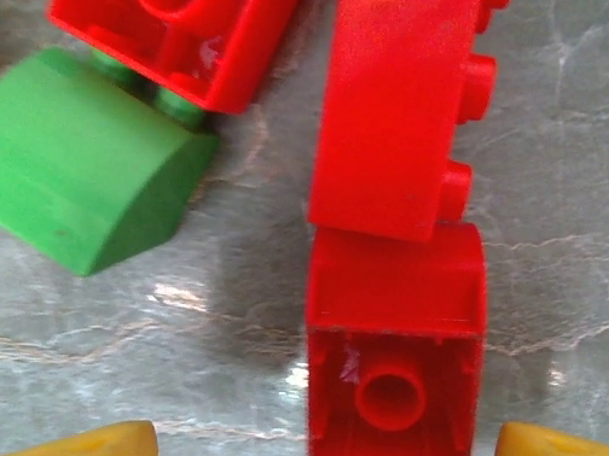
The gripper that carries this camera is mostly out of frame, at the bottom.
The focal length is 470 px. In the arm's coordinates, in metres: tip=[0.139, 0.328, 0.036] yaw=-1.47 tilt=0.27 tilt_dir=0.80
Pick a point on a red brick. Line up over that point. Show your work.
Red brick: at (392, 398)
Spot straight below the gripper: (328, 443)
Gap right in the image ≈ 0.012 m
Gap up in the image ≈ 0.009 m
Image right, in the arm's axes = (cos(yaw), sin(yaw)) = (cos(-1.47), sin(-1.47)) = (0.101, -0.995)
Image up, in the arm's axes = (-sin(yaw), cos(yaw)) = (0.995, 0.101)
Move = gap right × image right + gap up × image up = 0.012 × (0.101, -0.995) + 0.009 × (0.995, 0.101) = (0.010, -0.011) m
Goal = tip + move = (0.139, 0.328) + (0.010, -0.011) = (0.149, 0.317) m
Length of the move = √(0.010² + (-0.011)²) = 0.015 m
Lined up already (within 0.02 m)? 0.015 < 0.02, so yes
